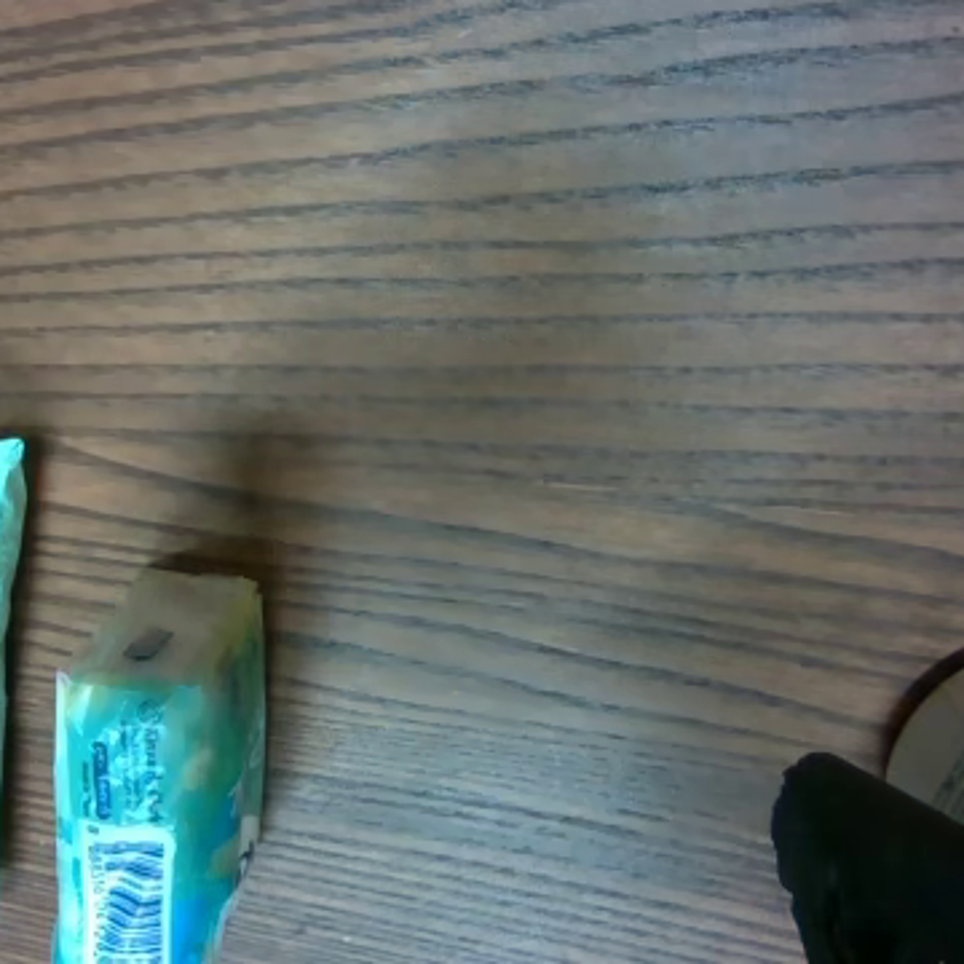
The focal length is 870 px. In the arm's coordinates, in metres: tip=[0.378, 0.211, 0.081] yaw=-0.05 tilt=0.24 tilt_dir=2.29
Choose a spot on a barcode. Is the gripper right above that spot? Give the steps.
Barcode: at (129, 882)
Going straight down, the gripper lands at: (438, 544)
Error right in the image ≈ -0.047 m
Error up in the image ≈ -0.047 m
Image right, in the arm's axes = (cos(yaw), sin(yaw)) = (cos(-0.05), sin(-0.05)) = (0.999, -0.050)
Image up, in the arm's axes = (-sin(yaw), cos(yaw)) = (0.050, 0.999)
Move = error right × image right + error up × image up = -0.047 × (0.999, -0.050) + (-0.047) × (0.050, 0.999) = (-0.049, -0.045) m
Target = tip + move = (0.378, 0.211) + (-0.049, -0.045) = (0.329, 0.166) m
Distance to move = √((-0.049)² + (-0.045)²) = 0.067 m
Lined up (within 0.02 m)? 0.067 ≥ 0.02, so no
